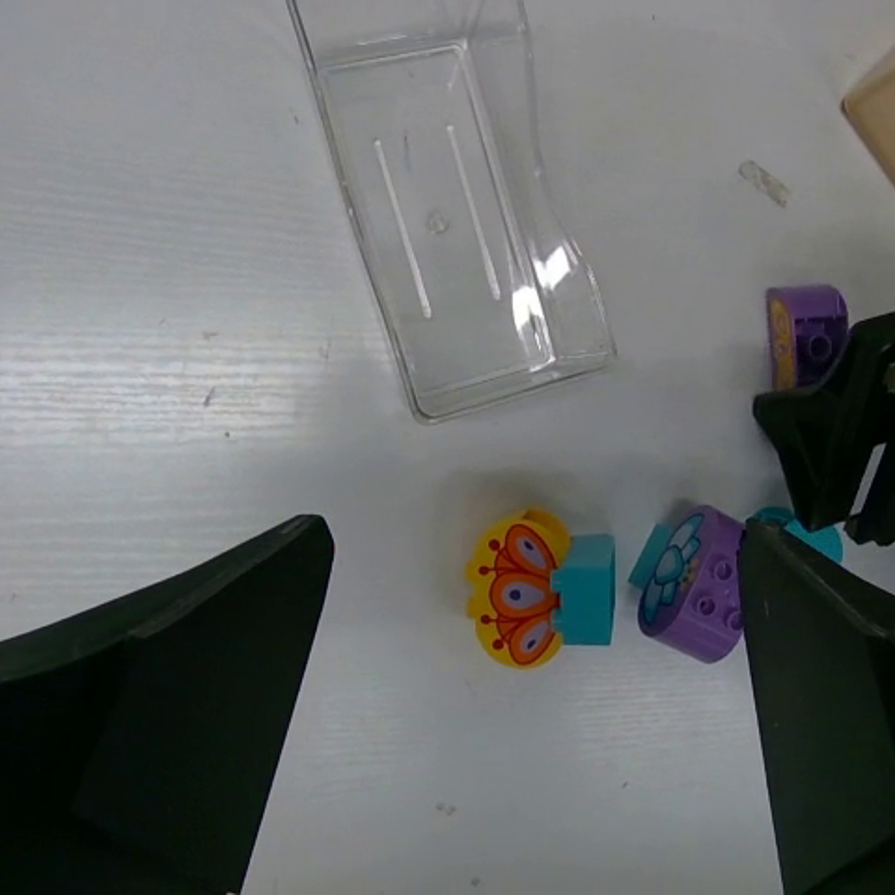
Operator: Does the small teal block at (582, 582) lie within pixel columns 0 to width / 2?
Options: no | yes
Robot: no
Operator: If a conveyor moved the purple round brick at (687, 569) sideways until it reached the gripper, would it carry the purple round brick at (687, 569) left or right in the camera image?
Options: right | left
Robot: left
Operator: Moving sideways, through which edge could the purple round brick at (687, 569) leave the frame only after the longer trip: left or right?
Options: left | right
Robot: left
